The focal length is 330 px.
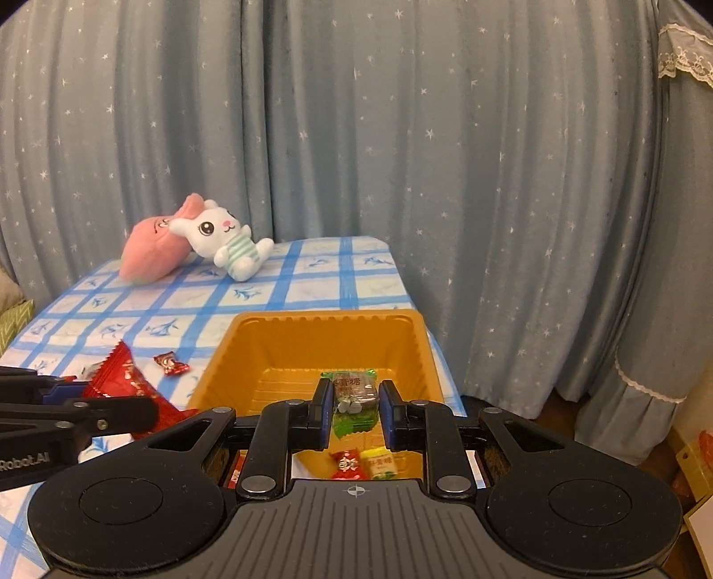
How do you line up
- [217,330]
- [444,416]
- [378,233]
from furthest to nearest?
[378,233], [217,330], [444,416]

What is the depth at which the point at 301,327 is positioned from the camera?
0.368 meters

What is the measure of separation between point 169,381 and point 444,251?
720 millimetres

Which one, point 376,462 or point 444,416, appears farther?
point 376,462

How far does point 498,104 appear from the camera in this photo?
27.83 inches

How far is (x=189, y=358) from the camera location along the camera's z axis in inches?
15.71

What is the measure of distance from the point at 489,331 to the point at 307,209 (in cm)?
73.2

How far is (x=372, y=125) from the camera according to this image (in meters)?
0.716

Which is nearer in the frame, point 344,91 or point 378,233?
point 344,91

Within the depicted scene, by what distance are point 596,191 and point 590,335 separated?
0.559m

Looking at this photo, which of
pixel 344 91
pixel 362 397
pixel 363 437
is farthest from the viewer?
pixel 344 91

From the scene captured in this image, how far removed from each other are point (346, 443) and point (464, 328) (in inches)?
33.56

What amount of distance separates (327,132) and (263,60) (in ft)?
0.816

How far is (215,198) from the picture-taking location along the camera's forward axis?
2.348 feet

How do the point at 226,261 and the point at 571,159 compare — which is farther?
the point at 571,159

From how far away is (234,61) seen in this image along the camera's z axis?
22.33 inches

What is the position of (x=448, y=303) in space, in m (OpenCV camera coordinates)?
(0.264, -0.016, 0.920)

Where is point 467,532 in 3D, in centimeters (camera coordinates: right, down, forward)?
(1.8, 3.6, 4.3)

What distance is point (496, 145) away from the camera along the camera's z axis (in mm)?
768

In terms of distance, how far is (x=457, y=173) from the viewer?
0.743m

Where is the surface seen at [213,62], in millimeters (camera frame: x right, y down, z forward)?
(-313, -549, 544)

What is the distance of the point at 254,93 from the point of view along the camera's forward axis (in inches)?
24.75

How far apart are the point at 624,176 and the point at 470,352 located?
32.32 inches
